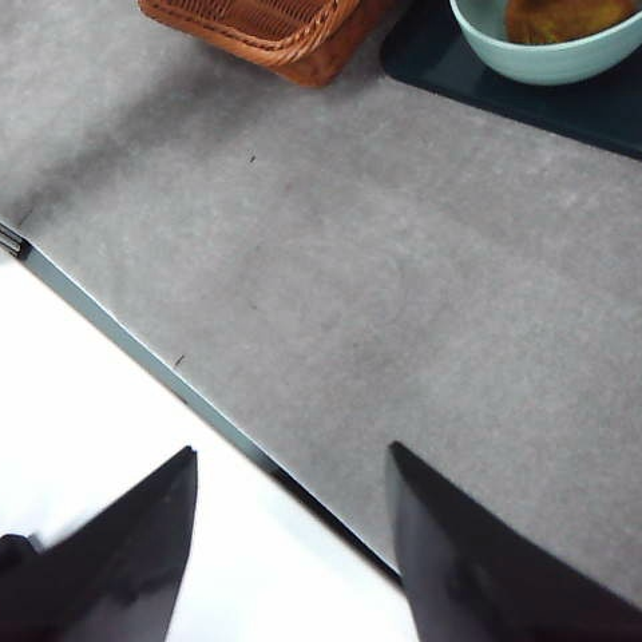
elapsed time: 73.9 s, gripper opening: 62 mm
Do I correct left or right to get aligned with the bowl at <559, 55>? right
Would a 17in advance of the TCP along its approach vector fall short of the bowl at <559, 55>? nope
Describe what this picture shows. Two dark gripper fingers point in over the edge of a grey mottled surface, with a brown woven basket and a pale green bowl on a dark tray at the top.
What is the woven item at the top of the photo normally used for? Holding or carrying things
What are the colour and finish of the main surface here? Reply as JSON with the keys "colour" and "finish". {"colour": "grey", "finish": "mottled"}
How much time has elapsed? The elapsed time is 73.9 s.
